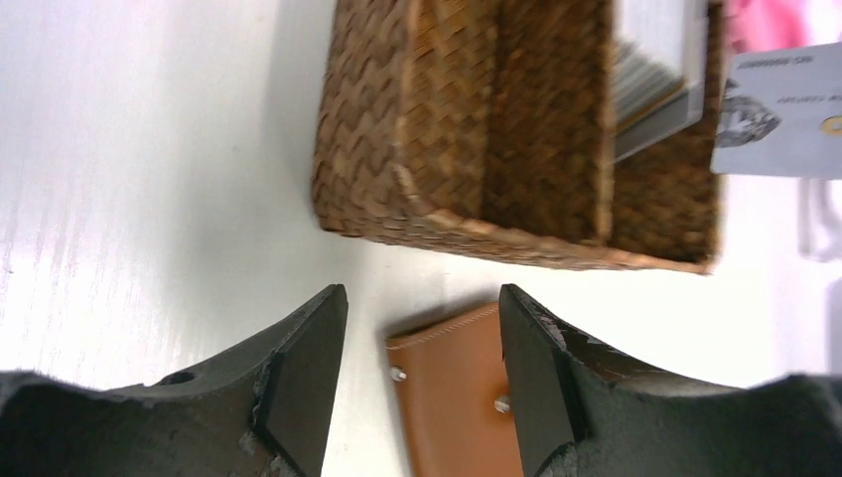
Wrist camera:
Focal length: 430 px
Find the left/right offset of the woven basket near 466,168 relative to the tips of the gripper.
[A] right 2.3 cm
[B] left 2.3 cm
[A] right 2.3 cm
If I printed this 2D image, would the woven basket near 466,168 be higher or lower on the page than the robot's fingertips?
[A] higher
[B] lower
[A] higher
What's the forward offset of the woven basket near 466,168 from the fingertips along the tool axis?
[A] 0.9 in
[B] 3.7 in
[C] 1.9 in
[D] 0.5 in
[B] 3.7 in
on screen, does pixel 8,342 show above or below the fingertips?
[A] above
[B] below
[B] below
